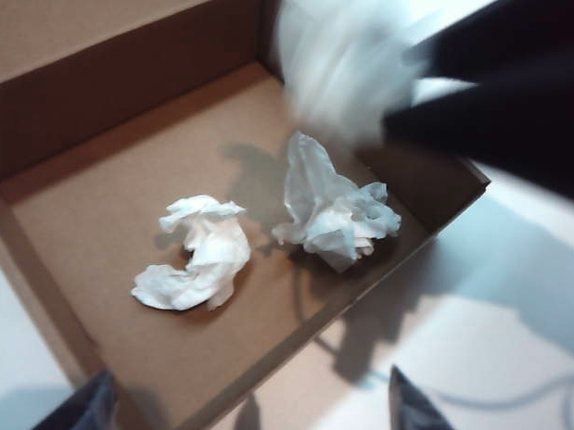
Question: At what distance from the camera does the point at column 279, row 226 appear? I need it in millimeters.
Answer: 234 millimeters

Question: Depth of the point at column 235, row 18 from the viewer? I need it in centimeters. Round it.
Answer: 27 centimeters

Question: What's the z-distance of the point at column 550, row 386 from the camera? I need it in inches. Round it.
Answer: 9 inches

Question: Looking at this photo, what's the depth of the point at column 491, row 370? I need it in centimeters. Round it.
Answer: 23 centimeters

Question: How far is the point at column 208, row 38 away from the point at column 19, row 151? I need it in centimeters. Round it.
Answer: 13 centimeters

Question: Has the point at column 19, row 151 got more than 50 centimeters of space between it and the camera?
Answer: no

